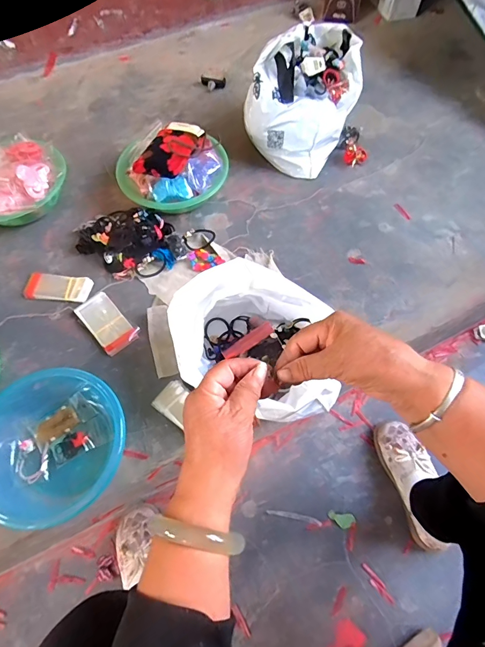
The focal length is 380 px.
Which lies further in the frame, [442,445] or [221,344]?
[221,344]

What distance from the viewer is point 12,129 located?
1005 mm

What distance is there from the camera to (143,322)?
730 millimetres

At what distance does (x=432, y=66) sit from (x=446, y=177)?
55.8 centimetres

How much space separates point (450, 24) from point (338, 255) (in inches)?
43.55

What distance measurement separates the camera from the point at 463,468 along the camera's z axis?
30.0cm

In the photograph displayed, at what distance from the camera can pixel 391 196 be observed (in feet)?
2.896

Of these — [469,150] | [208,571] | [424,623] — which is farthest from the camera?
[469,150]

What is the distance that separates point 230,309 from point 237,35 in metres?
0.948

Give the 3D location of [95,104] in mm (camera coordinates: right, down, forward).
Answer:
(-409, -609, 1050)

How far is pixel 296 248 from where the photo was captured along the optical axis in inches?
31.92

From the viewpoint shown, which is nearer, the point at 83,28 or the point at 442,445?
the point at 442,445

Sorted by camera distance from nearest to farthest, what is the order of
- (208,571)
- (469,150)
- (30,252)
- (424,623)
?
(208,571)
(424,623)
(30,252)
(469,150)

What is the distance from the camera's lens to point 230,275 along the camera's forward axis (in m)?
0.603

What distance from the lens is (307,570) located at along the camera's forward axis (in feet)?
2.316

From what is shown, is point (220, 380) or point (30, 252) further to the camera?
point (30, 252)

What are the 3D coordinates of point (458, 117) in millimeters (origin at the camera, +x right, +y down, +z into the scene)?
(573, -547, 999)

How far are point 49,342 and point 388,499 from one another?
2.407 feet

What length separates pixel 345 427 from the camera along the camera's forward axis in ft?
2.676

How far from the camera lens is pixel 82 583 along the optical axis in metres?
0.702

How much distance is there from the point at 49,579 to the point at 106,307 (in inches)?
20.46

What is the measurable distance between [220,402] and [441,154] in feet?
3.156

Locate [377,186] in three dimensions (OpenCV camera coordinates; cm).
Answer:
(32.4, -32.9, 90.4)
